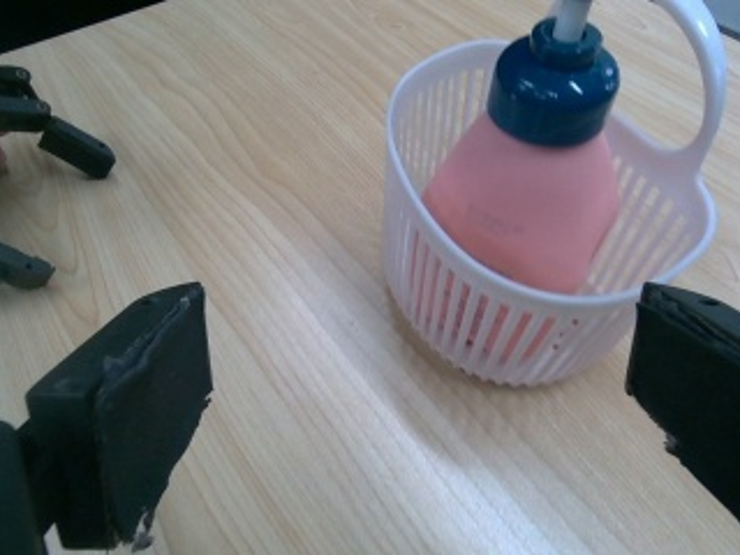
In this image, the depth of the dark blue cap at (553, 89) is roughly 14.5 cm.
The point at (371, 181) appears at a camera distance of 31.2 cm.
Checking the point at (89, 496) against the point at (459, 422), the one with less depth is the point at (89, 496).
Measured from the camera, the point at (213, 183) sits behind the point at (371, 401) by 8.5 cm.
Of the point at (586, 95) and the point at (35, 47), the more remote from the camera is the point at (35, 47).
Straight-line distance, the dark blue cap at (553, 89) to the point at (371, 401): 14.9 cm.
